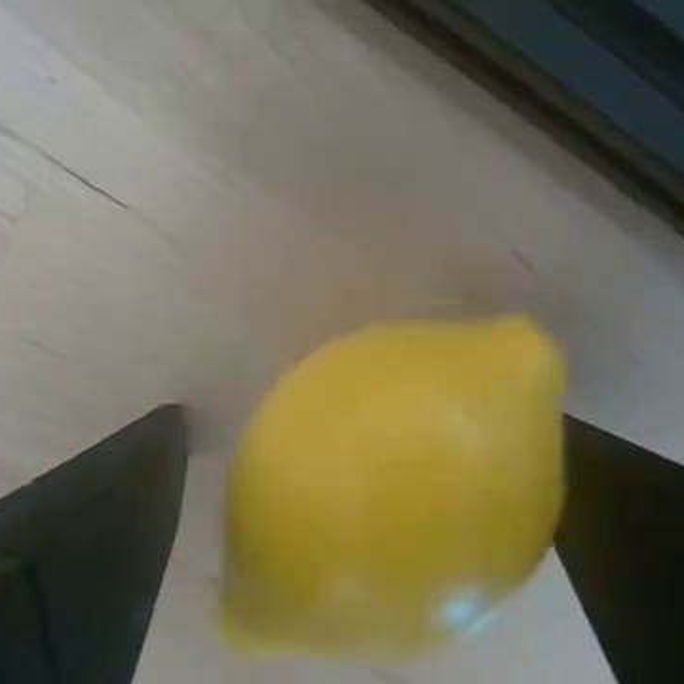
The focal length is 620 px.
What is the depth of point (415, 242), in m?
0.107
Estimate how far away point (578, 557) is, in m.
0.091
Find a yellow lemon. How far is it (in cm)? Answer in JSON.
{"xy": [396, 483], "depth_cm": 8.9}
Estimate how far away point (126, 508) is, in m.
0.077
